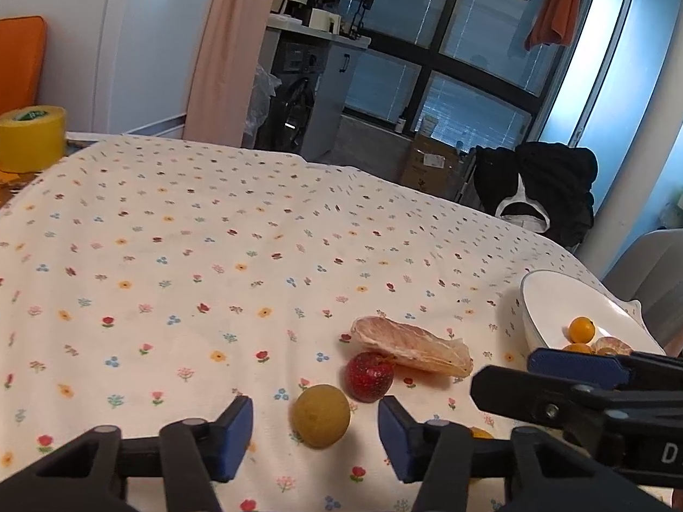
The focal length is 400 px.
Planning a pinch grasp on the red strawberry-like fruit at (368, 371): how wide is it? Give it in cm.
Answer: Approx. 2.5 cm.
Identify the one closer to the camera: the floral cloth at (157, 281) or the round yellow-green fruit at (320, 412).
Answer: The round yellow-green fruit.
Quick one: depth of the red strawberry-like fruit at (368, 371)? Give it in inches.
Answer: Approx. 7.9 in.
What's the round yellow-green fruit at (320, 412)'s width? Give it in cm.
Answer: Approx. 2.7 cm.
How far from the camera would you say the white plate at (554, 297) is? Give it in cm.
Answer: Approx. 31.9 cm.
